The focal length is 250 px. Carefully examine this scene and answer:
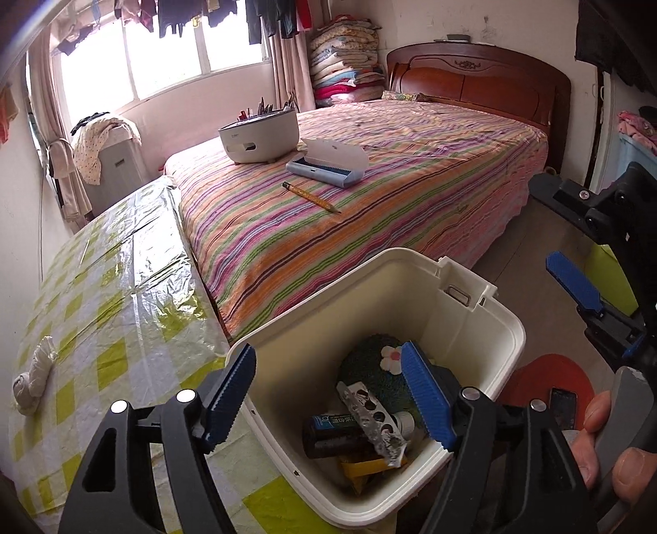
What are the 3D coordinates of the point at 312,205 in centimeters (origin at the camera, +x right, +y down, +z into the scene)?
(-2.3, -10.7, 35.6)

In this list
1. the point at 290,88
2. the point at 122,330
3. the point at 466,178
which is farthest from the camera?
the point at 290,88

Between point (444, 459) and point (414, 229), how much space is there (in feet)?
1.209

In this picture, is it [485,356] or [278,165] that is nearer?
[485,356]

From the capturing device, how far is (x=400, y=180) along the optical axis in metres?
0.391

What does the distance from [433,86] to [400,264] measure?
2.158 meters

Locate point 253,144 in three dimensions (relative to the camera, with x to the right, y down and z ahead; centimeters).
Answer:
(-17.7, -31.9, 51.8)

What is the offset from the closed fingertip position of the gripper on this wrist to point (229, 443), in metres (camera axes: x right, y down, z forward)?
(-0.069, 0.080, 0.009)

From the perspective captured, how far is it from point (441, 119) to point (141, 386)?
1.344 meters

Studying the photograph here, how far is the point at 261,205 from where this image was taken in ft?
1.234

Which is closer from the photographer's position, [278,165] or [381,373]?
[381,373]

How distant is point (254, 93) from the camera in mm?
2090

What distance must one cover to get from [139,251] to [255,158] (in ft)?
1.149

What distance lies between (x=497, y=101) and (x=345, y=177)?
183.2 centimetres

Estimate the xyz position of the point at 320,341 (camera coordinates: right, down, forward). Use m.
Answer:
(-0.008, 0.060, 0.238)

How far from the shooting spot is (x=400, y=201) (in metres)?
0.374

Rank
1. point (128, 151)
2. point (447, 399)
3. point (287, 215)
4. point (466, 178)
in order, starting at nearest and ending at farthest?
point (447, 399), point (287, 215), point (466, 178), point (128, 151)

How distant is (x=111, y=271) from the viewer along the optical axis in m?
0.332

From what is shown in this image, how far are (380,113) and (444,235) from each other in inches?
36.25

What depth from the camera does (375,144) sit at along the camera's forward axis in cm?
56.2

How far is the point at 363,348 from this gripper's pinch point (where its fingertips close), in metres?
0.145

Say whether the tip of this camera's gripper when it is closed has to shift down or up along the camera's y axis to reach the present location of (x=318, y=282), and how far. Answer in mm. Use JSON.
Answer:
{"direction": "up", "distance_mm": 31}

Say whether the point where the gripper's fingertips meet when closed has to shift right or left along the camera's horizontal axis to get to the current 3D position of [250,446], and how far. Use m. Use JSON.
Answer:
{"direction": "left", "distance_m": 0.053}

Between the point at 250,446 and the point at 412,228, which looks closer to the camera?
the point at 250,446

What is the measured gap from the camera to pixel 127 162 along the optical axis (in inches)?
52.08

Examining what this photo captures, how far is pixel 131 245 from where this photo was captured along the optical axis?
38.6 centimetres

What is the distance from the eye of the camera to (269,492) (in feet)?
0.371
